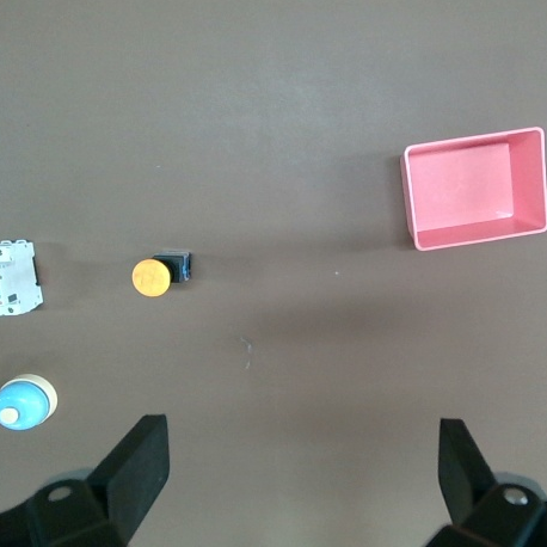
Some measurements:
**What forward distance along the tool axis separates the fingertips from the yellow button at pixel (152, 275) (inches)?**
Roughly 12.2 inches

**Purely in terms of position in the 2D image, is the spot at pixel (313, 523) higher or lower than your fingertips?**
Lower

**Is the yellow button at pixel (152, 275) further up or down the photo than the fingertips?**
Up

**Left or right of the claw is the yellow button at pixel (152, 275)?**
Left

